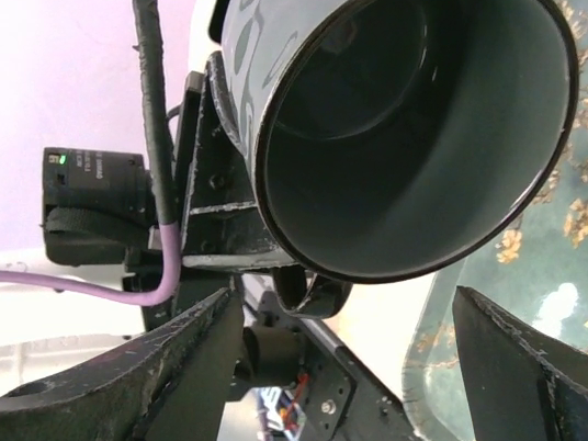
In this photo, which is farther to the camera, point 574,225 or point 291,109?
point 574,225

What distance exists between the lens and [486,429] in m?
0.106

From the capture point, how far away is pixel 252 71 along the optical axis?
0.111 meters

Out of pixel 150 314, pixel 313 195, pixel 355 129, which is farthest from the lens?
pixel 150 314

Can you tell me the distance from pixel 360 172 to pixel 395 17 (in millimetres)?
55

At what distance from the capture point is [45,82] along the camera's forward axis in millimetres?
608

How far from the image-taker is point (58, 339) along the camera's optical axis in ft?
1.272

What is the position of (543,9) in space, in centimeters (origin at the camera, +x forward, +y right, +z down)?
(10.7, 5.9, -5.1)

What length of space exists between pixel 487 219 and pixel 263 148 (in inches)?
3.09

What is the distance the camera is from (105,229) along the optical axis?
0.283m

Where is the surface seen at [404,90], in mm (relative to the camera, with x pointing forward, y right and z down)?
(176, 42, -49)

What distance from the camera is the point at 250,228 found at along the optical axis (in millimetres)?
189

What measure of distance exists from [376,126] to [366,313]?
0.973ft

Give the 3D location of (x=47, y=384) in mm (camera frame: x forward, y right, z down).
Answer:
(82, -40, 27)

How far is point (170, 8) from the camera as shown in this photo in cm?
63.3

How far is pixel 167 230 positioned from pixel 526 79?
0.499 ft

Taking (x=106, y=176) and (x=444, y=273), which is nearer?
(x=106, y=176)

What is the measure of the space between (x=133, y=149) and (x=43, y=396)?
25.33 inches

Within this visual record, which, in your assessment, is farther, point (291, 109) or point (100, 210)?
point (100, 210)

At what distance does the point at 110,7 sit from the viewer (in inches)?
23.88

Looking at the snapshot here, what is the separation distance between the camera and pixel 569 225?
286 millimetres

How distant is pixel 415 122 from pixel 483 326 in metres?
0.091

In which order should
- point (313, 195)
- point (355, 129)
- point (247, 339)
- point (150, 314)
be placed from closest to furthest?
point (313, 195) → point (355, 129) → point (150, 314) → point (247, 339)
